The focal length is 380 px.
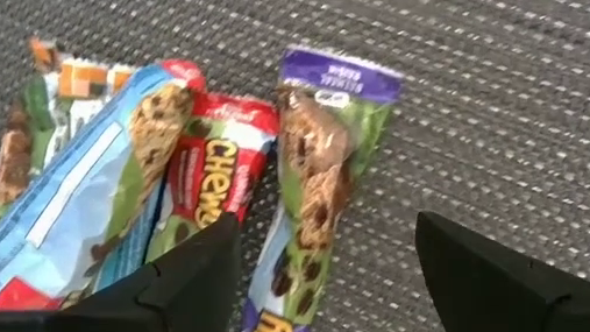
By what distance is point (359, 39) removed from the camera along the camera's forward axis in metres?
0.140

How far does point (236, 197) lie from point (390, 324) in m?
0.071

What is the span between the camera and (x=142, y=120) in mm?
116

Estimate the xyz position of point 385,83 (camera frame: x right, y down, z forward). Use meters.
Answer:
(0.032, -0.029, 0.133)

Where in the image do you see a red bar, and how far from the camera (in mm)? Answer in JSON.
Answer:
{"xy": [212, 176], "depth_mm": 131}

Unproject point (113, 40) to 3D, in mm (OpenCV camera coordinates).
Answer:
(-76, -53, 160)

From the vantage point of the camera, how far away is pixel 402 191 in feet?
0.444

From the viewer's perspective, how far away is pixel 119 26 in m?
0.159

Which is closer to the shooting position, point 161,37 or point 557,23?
point 557,23

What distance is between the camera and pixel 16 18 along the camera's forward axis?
0.169 meters

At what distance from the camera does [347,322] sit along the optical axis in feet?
0.450

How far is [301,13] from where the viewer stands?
5.70 inches

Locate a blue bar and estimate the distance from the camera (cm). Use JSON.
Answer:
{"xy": [84, 206], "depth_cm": 11.6}

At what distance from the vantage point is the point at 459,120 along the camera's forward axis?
13.3cm

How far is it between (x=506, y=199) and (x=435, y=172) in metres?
0.025

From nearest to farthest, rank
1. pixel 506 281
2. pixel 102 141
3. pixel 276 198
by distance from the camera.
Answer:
pixel 506 281, pixel 102 141, pixel 276 198

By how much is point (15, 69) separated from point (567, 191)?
0.225 meters

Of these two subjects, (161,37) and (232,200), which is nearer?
(232,200)

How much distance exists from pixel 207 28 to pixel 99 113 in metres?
0.055

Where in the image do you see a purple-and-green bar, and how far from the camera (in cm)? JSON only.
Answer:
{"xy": [310, 210], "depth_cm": 11.6}
